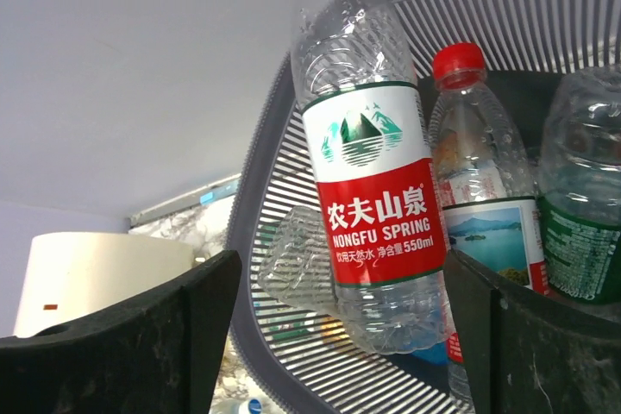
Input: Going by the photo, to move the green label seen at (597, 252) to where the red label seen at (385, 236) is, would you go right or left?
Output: Left
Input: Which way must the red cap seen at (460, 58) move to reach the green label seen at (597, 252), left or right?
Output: Right
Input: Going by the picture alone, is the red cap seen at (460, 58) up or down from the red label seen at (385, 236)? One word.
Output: Up
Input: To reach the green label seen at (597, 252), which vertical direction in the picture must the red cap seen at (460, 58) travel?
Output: Down
